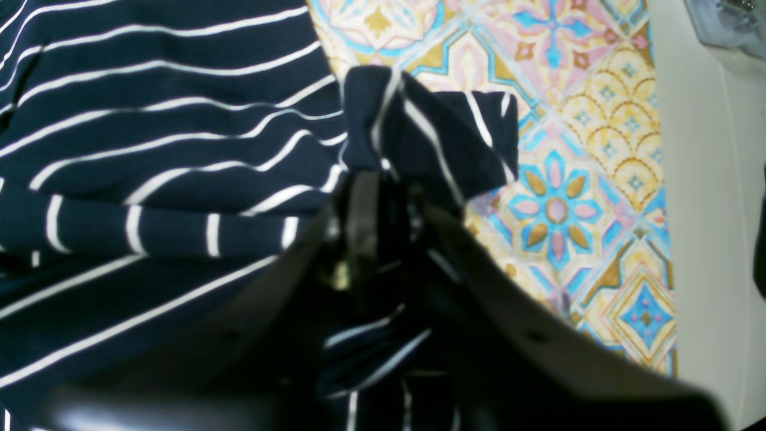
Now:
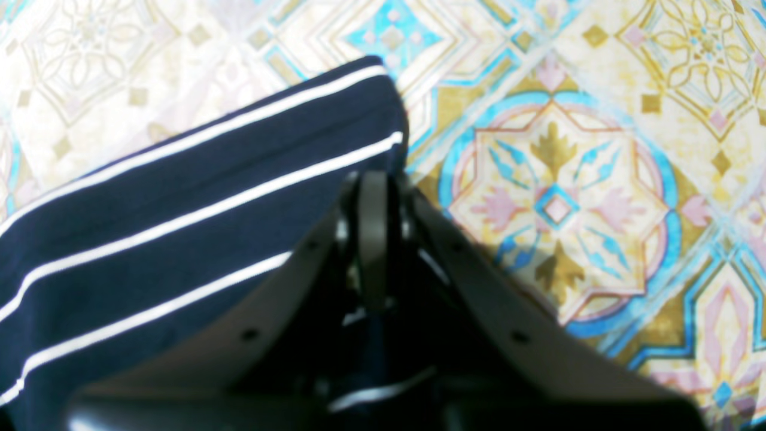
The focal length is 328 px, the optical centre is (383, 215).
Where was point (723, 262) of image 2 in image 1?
[468, 31]
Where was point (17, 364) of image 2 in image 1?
[6, 15]
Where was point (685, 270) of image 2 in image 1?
[447, 32]
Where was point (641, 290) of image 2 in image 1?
[423, 38]
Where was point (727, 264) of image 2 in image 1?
[470, 33]
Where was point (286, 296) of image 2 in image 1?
on the gripper
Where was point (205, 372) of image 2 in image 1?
on the gripper
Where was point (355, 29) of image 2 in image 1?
out of view
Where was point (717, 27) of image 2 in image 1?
out of view
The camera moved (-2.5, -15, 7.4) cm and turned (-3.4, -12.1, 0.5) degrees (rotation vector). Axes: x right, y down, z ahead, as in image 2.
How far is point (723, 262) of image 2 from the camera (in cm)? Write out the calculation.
In image 1: (468, 31)
Lens distortion: small
Without the rotation = (468, 31) rotated by (3.4, 12.1, -0.5) degrees = (551, -14)
Shift in y = -14 − 262 = -276 px
Pixels from centre = -14 − 215 = -229 px
Depth = (focal length × move down − pixels from centre × move ahead) / shift = (328 × (-15) − (-229) × 7.4) / (-276) = (-4920 − (-1694.6)) / (-276) = -3225.4 / (-276) = 11.7 cm
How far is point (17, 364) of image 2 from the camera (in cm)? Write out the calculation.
In image 1: (6, 15)
Lens distortion: too large to triangulate
Depth by eye ≈ 10.3 cm
